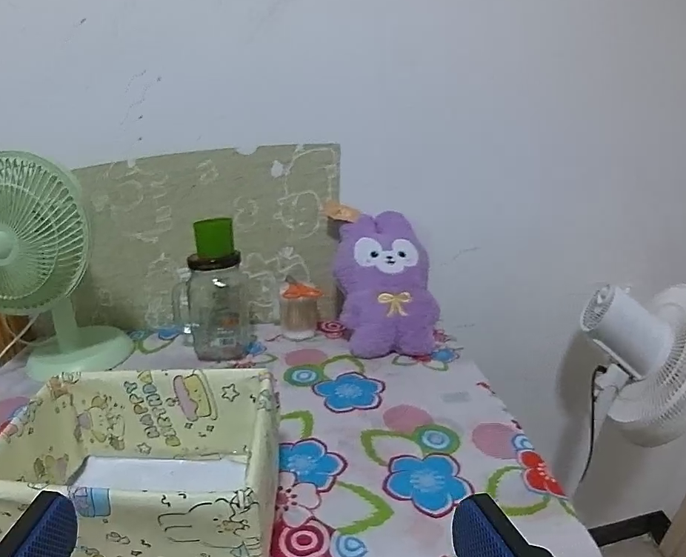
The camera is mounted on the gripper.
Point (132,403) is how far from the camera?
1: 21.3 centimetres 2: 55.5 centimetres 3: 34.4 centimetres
3: 34.4 centimetres
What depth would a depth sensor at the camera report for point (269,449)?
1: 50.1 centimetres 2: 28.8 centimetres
2: 28.8 centimetres
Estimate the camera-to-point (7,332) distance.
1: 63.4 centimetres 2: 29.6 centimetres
1: 63.4 centimetres
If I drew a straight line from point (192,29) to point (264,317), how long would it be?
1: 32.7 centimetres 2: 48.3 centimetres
2: 48.3 centimetres
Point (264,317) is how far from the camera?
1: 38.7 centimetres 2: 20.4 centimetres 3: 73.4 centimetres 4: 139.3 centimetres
3: 73.4 centimetres
